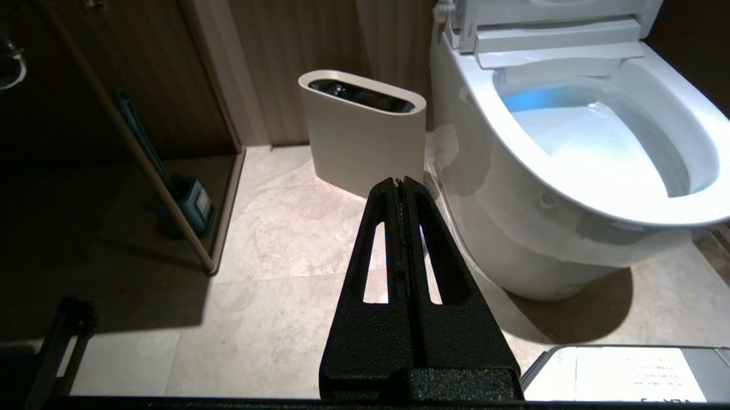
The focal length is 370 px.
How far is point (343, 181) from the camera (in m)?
1.075
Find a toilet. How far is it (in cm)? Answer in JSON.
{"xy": [579, 160], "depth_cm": 79.7}
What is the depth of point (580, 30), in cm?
70.5
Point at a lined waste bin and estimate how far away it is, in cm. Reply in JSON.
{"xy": [363, 114], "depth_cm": 83.3}
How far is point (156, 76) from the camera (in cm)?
103.4
